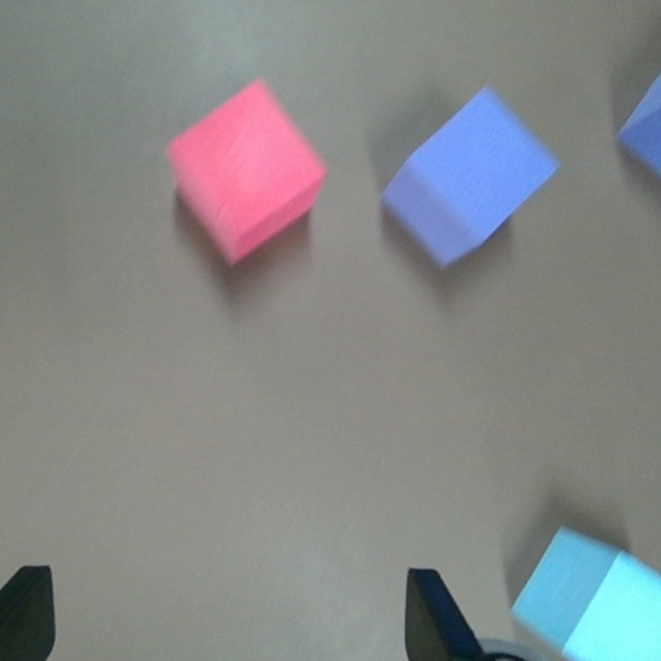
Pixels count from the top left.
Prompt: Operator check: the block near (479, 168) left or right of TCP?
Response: Right

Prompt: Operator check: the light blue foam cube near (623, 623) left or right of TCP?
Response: Right

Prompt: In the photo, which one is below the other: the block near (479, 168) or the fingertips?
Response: The fingertips

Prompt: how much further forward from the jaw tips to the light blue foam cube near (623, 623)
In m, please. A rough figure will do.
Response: Approx. 0.15m

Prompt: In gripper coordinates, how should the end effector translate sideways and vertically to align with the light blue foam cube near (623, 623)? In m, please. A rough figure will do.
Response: 0.20m right, then 0.08m down

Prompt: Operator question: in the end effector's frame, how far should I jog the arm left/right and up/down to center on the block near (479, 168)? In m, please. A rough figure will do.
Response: 0.12m right, then 0.16m up

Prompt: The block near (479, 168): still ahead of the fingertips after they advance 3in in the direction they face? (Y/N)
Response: Y

